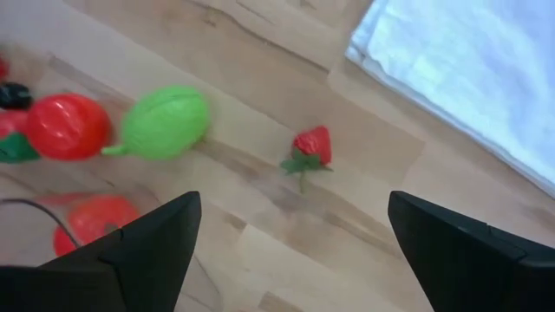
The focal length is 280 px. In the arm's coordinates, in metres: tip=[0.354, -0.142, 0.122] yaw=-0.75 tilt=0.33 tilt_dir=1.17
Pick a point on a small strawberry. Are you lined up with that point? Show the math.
Small strawberry: at (310, 154)
Spot straight below the gripper: (306, 171)
Offset right in the picture ≈ 0.003 m
Offset up in the picture ≈ 0.014 m
Picture right, in the arm's axes = (cos(yaw), sin(yaw)) = (cos(-0.75), sin(-0.75)) = (0.732, -0.682)
Picture up, in the arm's axes = (-sin(yaw), cos(yaw)) = (0.682, 0.732)
Move = offset right × picture right + offset up × picture up = 0.003 × (0.732, -0.682) + 0.014 × (0.682, 0.732) = (0.012, 0.008) m
New position = tip + move = (0.354, -0.142) + (0.012, 0.008) = (0.366, -0.134) m
Distance to move = √(0.012² + 0.008²) = 0.014 m
Lined up (within 0.02 m)? 0.014 < 0.02, so yes
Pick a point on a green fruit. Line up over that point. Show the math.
Green fruit: at (166, 121)
Spot straight below the gripper: (306, 171)
Offset right in the picture ≈ -0.097 m
Offset up in the picture ≈ 0.037 m
Picture right, in the arm's axes = (cos(yaw), sin(yaw)) = (cos(-0.75), sin(-0.75)) = (0.732, -0.682)
Picture up, in the arm's axes = (-sin(yaw), cos(yaw)) = (0.682, 0.732)
Move = offset right × picture right + offset up × picture up = -0.097 × (0.732, -0.682) + 0.037 × (0.682, 0.732) = (-0.046, 0.093) m
New position = tip + move = (0.354, -0.142) + (-0.046, 0.093) = (0.308, -0.049) m
Distance to move = √((-0.046)² + 0.093²) = 0.104 m
Lined up before the move (within 0.02 m)? 0.104 ≥ 0.02, so no
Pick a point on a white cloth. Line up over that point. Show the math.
White cloth: at (461, 53)
Spot straight below the gripper: (306, 171)
Offset right in the picture ≈ 0.118 m
Offset up in the picture ≈ 0.091 m
Picture right, in the arm's axes = (cos(yaw), sin(yaw)) = (cos(-0.75), sin(-0.75)) = (0.732, -0.682)
Picture up, in the arm's axes = (-sin(yaw), cos(yaw)) = (0.682, 0.732)
Move = offset right × picture right + offset up × picture up = 0.118 × (0.732, -0.682) + 0.091 × (0.682, 0.732) = (0.148, -0.014) m
New position = tip + move = (0.354, -0.142) + (0.148, -0.014) = (0.502, -0.156) m
Distance to move = √(0.148² + (-0.014)²) = 0.149 m
Lined up before the move (within 0.02 m)? 0.149 ≥ 0.02, so no
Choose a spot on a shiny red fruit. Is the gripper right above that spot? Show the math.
Shiny red fruit: at (68, 131)
Spot straight below the gripper: (306, 171)
Offset right in the picture ≈ -0.176 m
Offset up in the picture ≈ 0.031 m
Picture right, in the arm's axes = (cos(yaw), sin(yaw)) = (cos(-0.75), sin(-0.75)) = (0.732, -0.682)
Picture up, in the arm's axes = (-sin(yaw), cos(yaw)) = (0.682, 0.732)
Move = offset right × picture right + offset up × picture up = -0.176 × (0.732, -0.682) + 0.031 × (0.682, 0.732) = (-0.108, 0.143) m
New position = tip + move = (0.354, -0.142) + (-0.108, 0.143) = (0.246, 0.001) m
Distance to move = √((-0.108)² + 0.143²) = 0.179 m
Lined up (within 0.02 m)? 0.179 ≥ 0.02, so no
